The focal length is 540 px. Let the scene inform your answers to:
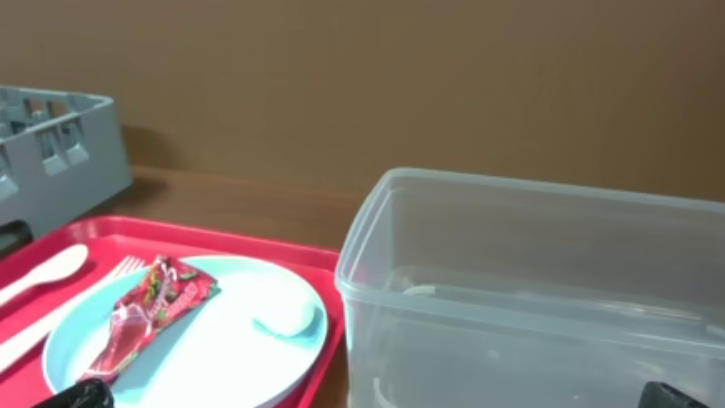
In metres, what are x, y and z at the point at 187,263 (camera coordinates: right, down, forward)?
(-0.145, 0.050, 0.451)

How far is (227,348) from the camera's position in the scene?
380mm

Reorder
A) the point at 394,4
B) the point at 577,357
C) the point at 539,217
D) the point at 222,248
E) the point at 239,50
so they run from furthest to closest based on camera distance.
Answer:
the point at 239,50
the point at 394,4
the point at 222,248
the point at 539,217
the point at 577,357

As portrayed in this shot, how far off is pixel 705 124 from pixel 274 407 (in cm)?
48.6

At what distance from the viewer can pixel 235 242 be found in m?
0.50

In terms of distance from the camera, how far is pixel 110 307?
40.6 cm

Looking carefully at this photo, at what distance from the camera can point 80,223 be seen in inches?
20.34

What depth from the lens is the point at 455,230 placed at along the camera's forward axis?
0.43 meters

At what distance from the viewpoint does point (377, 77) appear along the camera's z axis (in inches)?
23.12

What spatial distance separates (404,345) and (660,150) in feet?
1.33

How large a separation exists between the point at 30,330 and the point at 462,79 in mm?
444

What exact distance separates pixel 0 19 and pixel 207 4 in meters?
0.28

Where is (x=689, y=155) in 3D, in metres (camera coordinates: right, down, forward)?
(0.334, -0.049, 0.542)

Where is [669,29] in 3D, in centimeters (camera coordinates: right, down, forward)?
(29.0, -16.6, 50.2)

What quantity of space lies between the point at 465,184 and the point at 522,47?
0.21m

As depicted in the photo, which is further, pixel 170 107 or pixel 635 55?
pixel 170 107

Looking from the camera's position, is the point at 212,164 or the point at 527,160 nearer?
the point at 527,160

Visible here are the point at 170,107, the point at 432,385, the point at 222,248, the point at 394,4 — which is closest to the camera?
the point at 432,385

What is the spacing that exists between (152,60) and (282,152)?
18.6cm

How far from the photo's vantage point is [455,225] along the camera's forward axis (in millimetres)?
430

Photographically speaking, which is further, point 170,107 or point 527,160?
point 170,107

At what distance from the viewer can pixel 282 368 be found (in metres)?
0.36

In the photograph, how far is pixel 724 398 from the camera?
0.830 ft
